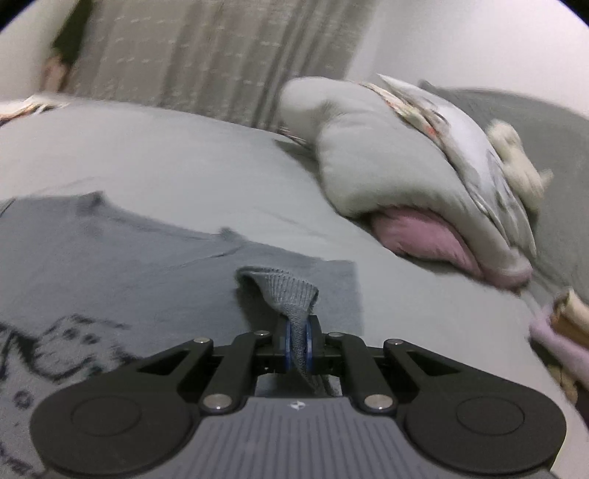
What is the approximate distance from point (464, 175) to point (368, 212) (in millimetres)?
216

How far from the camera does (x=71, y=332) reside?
130 millimetres

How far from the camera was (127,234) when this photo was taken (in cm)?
23.8

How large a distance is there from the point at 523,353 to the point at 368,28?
8.681 ft

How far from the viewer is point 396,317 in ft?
0.95

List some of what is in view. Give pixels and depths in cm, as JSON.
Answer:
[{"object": "bed", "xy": [183, 158], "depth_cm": 50.3}, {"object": "grey T-shirt", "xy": [110, 258], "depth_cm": 20.2}, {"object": "rumpled duvet", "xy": [387, 162], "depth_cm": 46.4}, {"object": "pink pillow", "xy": [423, 235], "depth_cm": 43.4}]

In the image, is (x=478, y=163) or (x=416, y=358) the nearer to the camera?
(x=416, y=358)

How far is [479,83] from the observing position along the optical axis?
0.94 m

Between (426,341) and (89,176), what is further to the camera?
(89,176)

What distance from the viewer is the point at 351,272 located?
339 mm

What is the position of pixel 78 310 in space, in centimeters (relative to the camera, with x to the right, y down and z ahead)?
(-15.5, 3.9, 14.6)

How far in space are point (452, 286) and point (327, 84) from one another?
670 mm

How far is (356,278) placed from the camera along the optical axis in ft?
1.09

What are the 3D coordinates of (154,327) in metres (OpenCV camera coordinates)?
(-0.099, 0.050, 0.169)

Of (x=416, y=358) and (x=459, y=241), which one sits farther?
(x=459, y=241)

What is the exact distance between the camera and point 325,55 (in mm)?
1864

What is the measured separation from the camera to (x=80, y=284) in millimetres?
164

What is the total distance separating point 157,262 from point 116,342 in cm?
9.6
